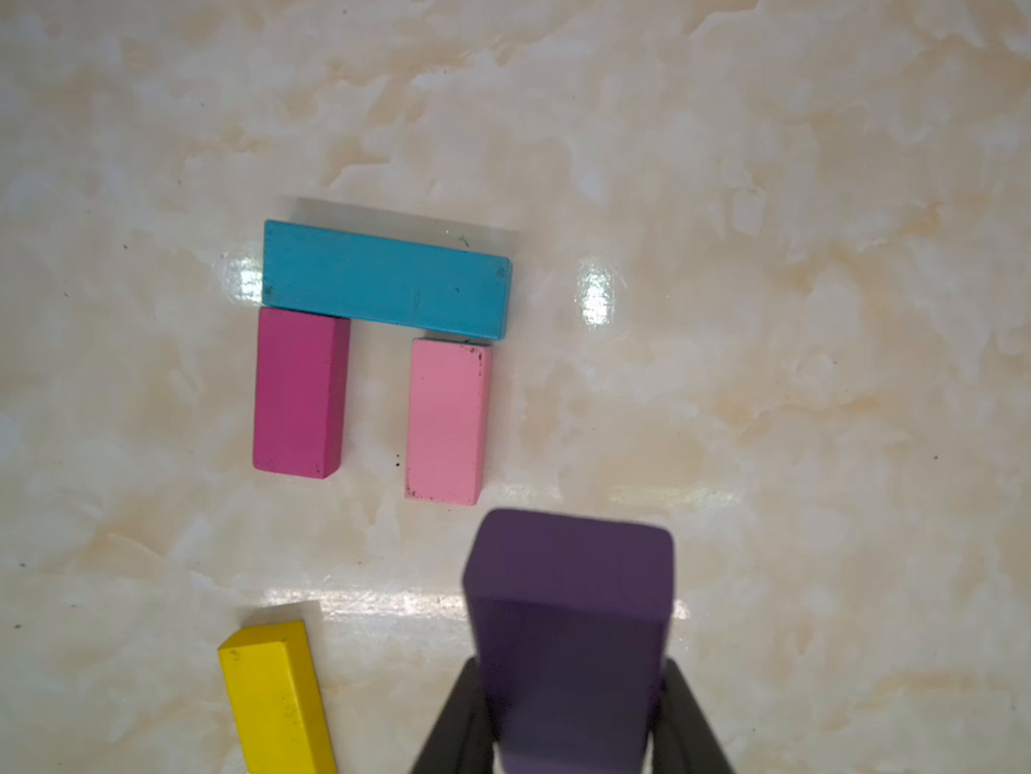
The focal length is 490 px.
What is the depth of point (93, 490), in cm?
20.6
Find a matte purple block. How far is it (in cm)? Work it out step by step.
Pixel: (596, 685)
Edge pixels: (474, 636), (661, 665)
Size in pixels = sqrt((661 - 474)^2 + (665 - 636)^2) = 189 px
Actual size: about 2.6 cm
Depth = focal length * actual size / size in pixels = 490 * 2.6 / 189 = 6.7 cm
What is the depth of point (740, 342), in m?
0.20
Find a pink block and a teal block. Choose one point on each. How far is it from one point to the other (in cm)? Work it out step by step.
Pink block: at (304, 342), depth: about 18.6 cm
Teal block: at (328, 272), depth: about 18.3 cm
Difference in the image plane: about 2.6 cm
Depth difference = 18.6 - 18.3 = 0.3 cm
Straight-line distance = sqrt(difference in the image plane^2 + depth difference^2) = sqrt(2.6^2 + 0.3^2) = 2.6 cm
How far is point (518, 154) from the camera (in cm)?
19.2
